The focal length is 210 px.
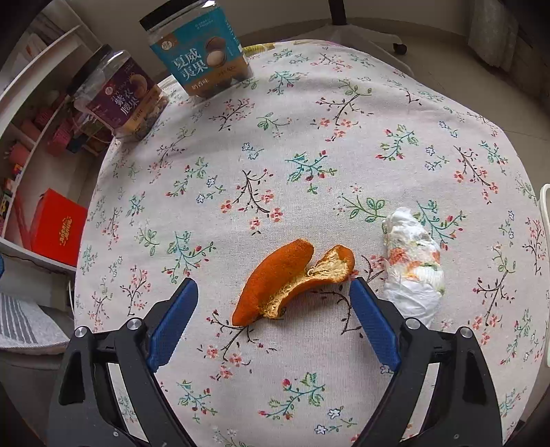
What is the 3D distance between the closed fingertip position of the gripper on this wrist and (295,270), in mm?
14

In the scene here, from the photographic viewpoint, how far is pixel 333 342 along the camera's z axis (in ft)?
0.38

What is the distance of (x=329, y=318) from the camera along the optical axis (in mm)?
124

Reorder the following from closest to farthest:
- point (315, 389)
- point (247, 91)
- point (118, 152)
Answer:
point (315, 389), point (247, 91), point (118, 152)

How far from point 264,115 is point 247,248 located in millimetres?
135

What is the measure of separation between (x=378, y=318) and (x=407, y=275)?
0.04 meters

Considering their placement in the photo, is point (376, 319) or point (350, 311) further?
point (350, 311)

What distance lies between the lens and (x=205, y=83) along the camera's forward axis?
8.62 inches

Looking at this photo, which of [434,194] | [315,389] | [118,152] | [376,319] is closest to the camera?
[376,319]

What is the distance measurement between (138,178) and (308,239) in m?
0.23

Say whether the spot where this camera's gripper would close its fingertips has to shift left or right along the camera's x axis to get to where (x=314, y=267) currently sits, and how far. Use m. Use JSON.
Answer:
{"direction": "right", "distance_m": 0.024}

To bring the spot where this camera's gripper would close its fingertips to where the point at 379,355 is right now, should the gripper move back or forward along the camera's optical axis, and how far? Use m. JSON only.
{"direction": "back", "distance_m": 0.059}

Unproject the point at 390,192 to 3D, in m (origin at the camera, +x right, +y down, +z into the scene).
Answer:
(0.085, -0.024, 0.139)

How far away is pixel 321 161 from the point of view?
0.538 ft

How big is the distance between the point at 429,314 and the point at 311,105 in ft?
0.65

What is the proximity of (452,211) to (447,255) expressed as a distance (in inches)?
1.39

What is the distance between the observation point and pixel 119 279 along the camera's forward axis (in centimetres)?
18.5

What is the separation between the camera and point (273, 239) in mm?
152

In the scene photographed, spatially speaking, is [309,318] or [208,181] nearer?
[309,318]

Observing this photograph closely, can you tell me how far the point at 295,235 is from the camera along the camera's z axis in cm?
14.9

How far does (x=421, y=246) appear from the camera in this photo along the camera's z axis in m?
0.10

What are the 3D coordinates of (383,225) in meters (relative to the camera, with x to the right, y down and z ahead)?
(0.075, 0.001, 0.133)

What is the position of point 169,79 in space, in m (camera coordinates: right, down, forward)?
(-0.197, -0.271, 0.292)

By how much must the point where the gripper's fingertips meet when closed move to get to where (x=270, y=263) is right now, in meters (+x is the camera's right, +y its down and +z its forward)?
(-0.004, -0.012, 0.002)

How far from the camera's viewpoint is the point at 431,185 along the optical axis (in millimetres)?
131

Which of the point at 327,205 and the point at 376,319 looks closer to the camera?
the point at 376,319

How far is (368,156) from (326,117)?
0.06 metres
